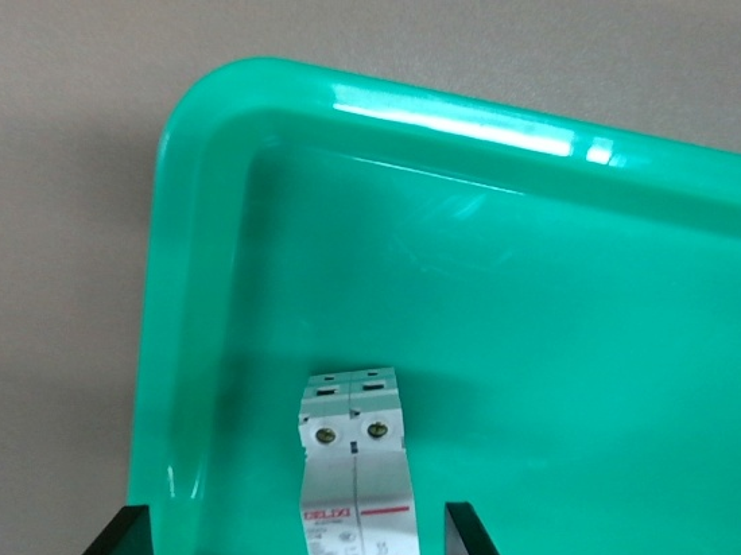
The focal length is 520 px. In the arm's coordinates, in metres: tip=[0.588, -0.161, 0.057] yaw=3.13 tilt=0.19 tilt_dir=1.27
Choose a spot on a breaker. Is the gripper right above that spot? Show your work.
Breaker: at (357, 485)
Going straight down, the gripper lands at: (297, 515)
Error right in the image ≈ 0.019 m
Error up in the image ≈ 0.008 m
Image right, in the arm's axes = (cos(yaw), sin(yaw)) = (cos(3.13), sin(3.13)) = (-1.000, 0.012)
Image up, in the arm's axes = (-sin(yaw), cos(yaw)) = (-0.012, -1.000)
Move = error right × image right + error up × image up = 0.019 × (-1.000, 0.012) + 0.008 × (-0.012, -1.000) = (-0.019, -0.008) m
Goal = tip + move = (0.588, -0.161) + (-0.019, -0.008) = (0.569, -0.169) m
Distance to move = √((-0.019)² + (-0.008)²) = 0.021 m
Lined up (within 0.02 m)? 0.021 ≥ 0.02, so no
